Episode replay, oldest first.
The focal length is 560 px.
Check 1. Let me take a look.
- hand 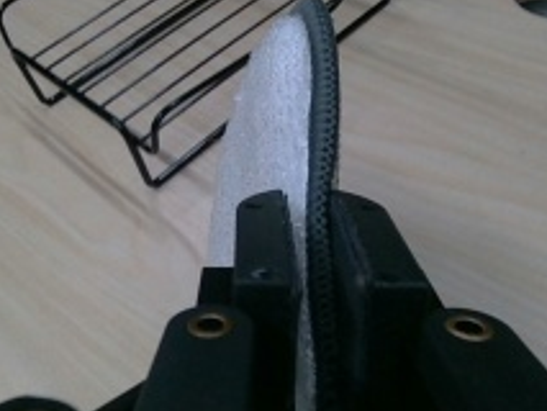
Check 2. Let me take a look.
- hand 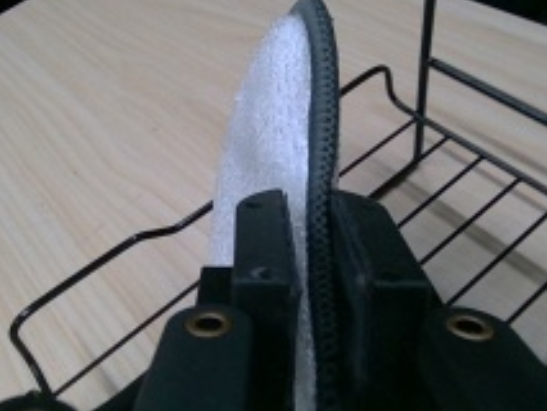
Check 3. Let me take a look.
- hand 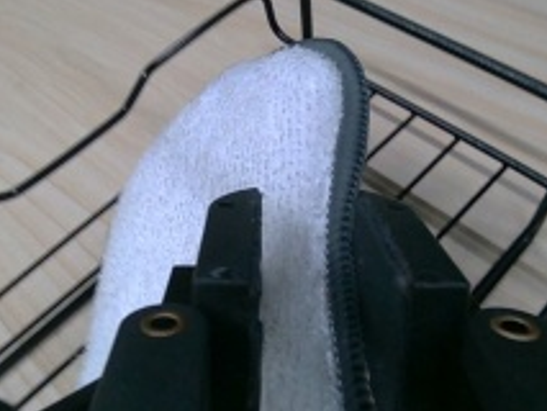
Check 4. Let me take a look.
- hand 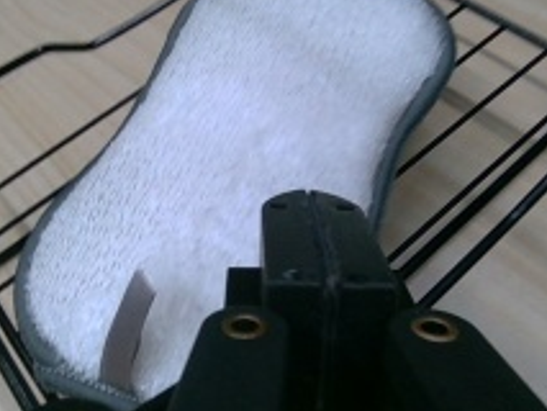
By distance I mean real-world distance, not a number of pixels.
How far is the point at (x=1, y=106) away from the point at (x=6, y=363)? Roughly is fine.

I'd say 0.12 meters.

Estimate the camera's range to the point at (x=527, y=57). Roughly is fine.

About 0.24 meters from the camera.

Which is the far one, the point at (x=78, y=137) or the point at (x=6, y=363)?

The point at (x=78, y=137).

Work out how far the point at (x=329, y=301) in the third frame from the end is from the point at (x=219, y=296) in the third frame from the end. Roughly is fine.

roughly 0.02 meters

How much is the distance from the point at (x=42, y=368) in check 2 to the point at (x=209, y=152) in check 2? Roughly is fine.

Close to 0.14 meters.

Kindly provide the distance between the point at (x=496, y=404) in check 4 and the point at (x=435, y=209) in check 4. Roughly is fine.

approx 0.15 meters

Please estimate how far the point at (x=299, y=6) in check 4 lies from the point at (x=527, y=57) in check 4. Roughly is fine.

Just about 0.11 meters.

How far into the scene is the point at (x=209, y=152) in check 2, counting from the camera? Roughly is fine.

0.31 meters.

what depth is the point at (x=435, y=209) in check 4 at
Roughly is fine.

Close to 0.20 meters.

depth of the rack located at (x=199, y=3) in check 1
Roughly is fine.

0.37 meters from the camera.

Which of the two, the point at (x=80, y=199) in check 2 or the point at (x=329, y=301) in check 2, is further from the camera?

The point at (x=80, y=199) in check 2.

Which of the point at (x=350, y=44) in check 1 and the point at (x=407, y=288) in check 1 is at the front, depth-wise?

The point at (x=407, y=288) in check 1 is nearer the lens.

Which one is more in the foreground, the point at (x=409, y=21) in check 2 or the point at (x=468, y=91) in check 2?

The point at (x=468, y=91) in check 2 is in front.

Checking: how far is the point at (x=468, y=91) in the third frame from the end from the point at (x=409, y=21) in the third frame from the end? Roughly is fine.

~0.07 meters

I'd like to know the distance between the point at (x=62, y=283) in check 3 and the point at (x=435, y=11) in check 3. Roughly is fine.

Approximately 0.21 meters.

